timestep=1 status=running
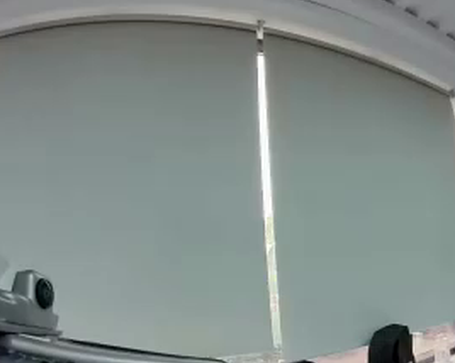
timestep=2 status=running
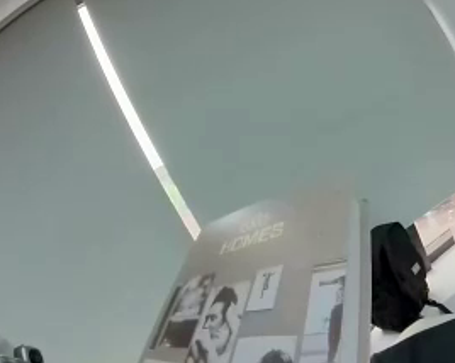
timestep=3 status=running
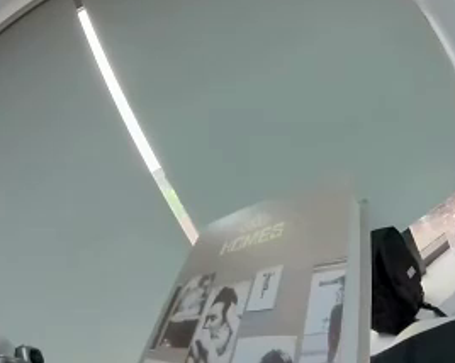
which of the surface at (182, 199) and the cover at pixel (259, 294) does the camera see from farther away That would be the surface at (182, 199).
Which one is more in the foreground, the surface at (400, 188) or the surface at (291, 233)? The surface at (291, 233), it seems.
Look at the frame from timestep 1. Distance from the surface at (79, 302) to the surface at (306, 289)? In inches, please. ~39.6 inches
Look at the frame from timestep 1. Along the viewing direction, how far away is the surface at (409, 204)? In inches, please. The camera is 52.3 inches from the surface at (409, 204).
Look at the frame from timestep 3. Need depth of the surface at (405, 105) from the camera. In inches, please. The surface at (405, 105) sits about 43.5 inches away.
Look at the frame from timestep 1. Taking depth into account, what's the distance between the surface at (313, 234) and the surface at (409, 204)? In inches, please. My estimate is 28.8 inches.
